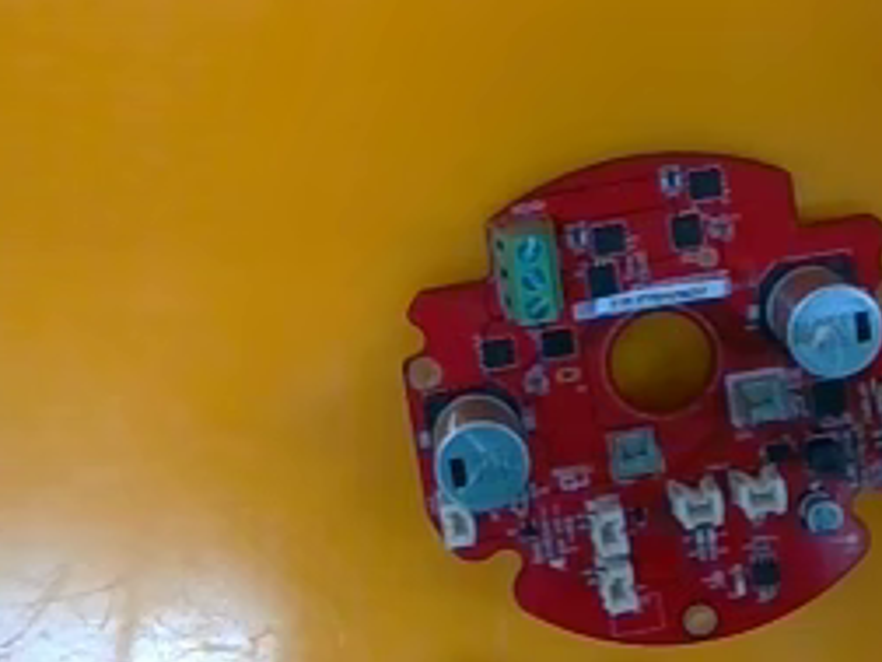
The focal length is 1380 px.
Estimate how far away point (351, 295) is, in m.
0.250
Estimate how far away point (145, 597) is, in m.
0.269
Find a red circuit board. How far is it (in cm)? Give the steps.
Pixel: (596, 527)
Edges: (637, 160), (697, 640)
Size in the image = sqrt((697 - 637)**2 + (640 - 160)**2) = 484 px
True size ~ 9.0 cm
Depth = focal length * true size / size in the image = 1380 * 9.0 / 484 = 25.7 cm
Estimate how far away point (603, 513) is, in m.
0.248
